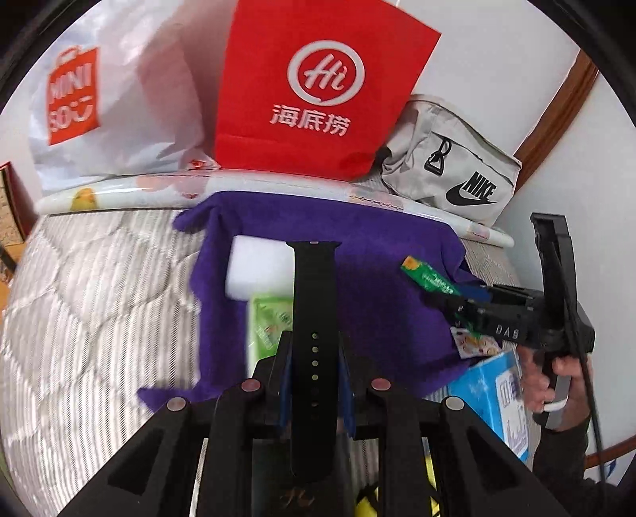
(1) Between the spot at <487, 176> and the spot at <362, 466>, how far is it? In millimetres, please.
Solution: 465
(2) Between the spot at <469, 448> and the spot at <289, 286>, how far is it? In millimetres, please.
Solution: 170
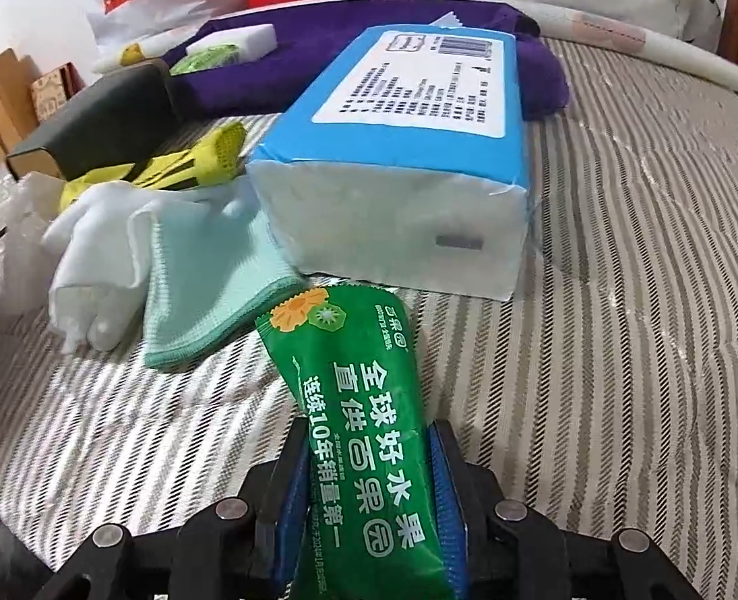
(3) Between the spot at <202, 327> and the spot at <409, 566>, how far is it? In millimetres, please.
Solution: 113
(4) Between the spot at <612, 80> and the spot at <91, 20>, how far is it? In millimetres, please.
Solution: 704
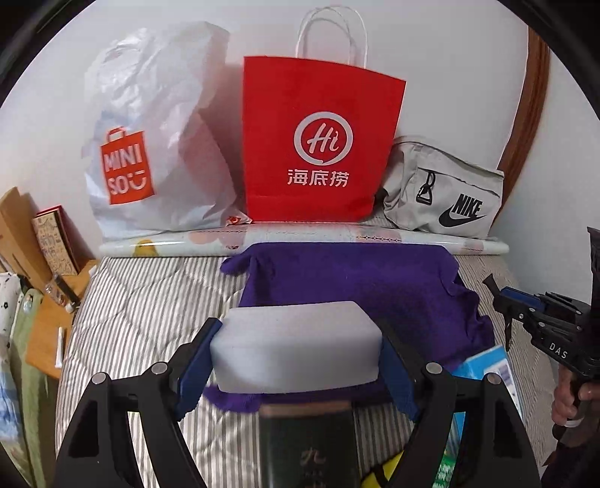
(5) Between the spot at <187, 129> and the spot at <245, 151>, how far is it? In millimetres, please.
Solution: 96
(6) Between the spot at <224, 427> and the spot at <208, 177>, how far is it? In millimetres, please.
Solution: 312
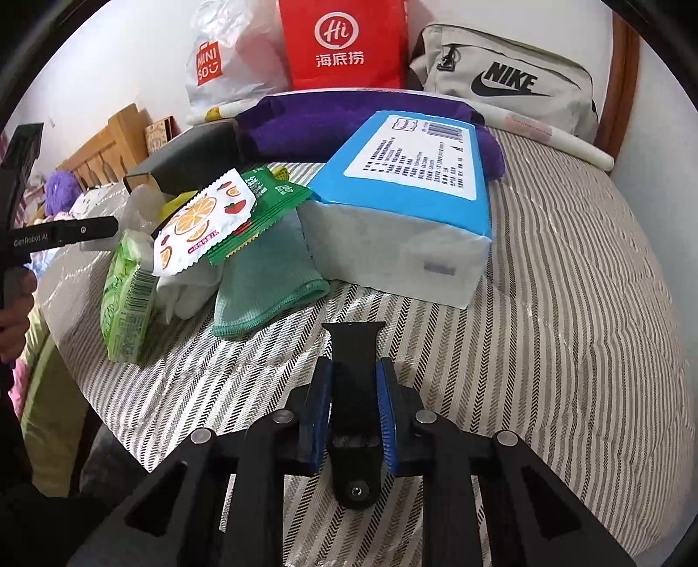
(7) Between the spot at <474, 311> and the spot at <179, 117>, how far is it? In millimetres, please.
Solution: 1020
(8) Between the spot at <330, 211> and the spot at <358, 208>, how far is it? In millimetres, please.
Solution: 14
